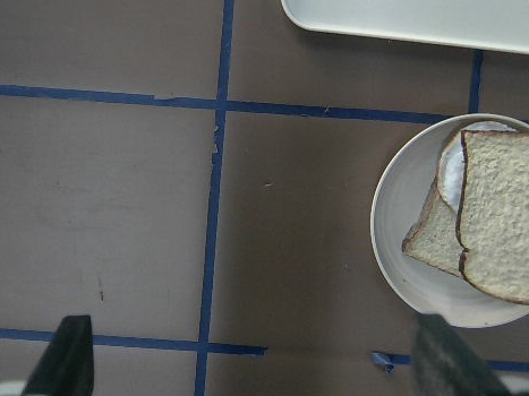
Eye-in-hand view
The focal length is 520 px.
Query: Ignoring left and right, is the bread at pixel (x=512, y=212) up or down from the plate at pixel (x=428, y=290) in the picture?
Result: Up.
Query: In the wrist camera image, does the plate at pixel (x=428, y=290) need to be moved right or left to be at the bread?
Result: Right.
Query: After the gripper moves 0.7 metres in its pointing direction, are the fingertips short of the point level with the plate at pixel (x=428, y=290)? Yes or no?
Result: No.
